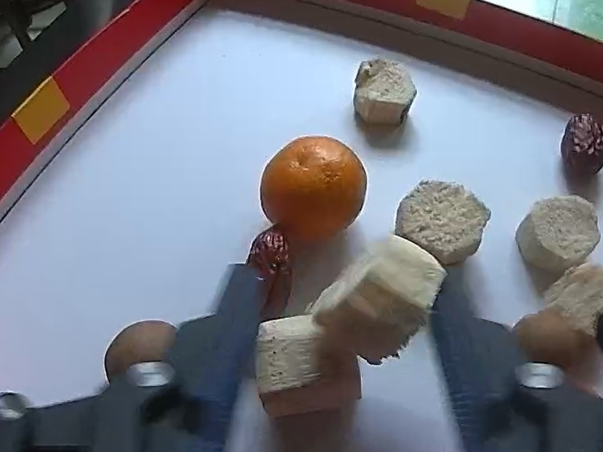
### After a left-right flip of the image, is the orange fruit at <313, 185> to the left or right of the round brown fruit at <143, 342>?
left

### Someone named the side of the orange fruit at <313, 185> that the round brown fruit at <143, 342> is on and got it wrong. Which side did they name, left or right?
right

